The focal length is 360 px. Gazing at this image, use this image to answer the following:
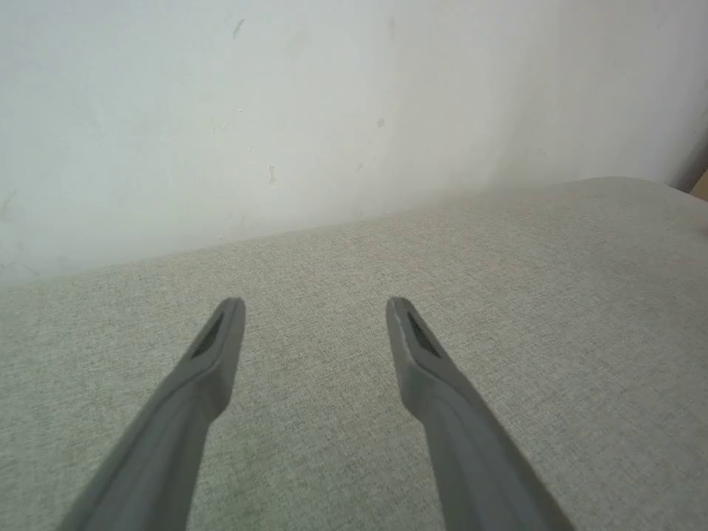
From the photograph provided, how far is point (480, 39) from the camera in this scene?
1.274 feet

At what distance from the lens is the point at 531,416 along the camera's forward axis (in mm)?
161

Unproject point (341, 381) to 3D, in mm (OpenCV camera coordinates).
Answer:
(-6, 53, 168)

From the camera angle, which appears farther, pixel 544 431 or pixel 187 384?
pixel 544 431

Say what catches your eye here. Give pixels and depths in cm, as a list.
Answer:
- white wall (154, 110): 27.5 cm

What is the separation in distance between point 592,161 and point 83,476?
0.780m

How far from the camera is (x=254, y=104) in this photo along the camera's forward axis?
0.312m

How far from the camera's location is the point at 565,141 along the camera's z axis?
0.578 meters

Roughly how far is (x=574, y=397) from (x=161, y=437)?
17.5 centimetres

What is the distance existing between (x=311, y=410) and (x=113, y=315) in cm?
12.9

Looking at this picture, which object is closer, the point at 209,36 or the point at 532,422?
the point at 532,422

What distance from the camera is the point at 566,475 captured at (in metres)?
0.142

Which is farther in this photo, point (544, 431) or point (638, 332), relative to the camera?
point (638, 332)

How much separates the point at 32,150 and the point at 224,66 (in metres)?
0.158

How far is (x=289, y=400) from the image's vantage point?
0.159 meters

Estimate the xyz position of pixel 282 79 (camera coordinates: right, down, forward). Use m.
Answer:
(-0.062, -0.163, 0.311)

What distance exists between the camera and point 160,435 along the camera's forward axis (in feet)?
0.199

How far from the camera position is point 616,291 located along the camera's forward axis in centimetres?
23.8
